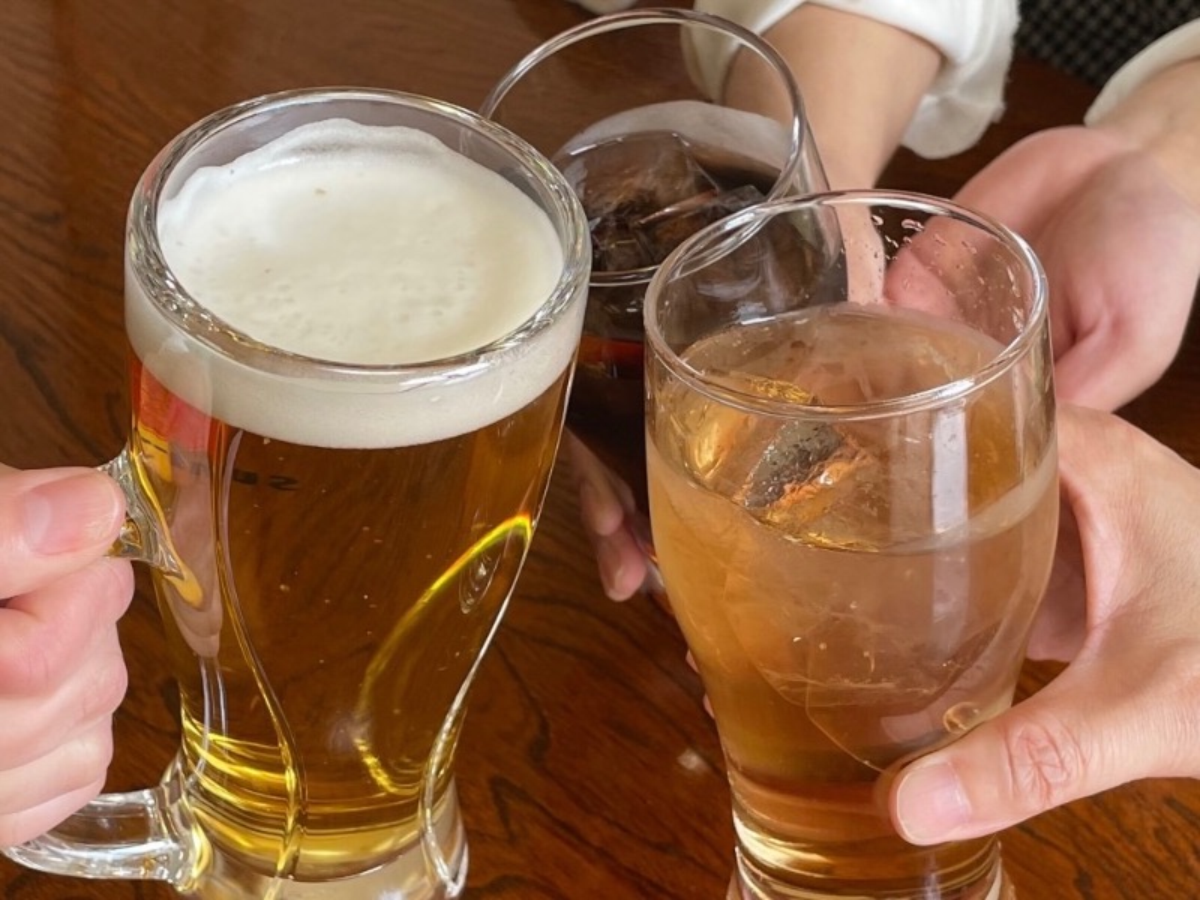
longest extent of the glass rim at (318, 366): 0.085 meters
true length of the white beer foam: 0.087 meters
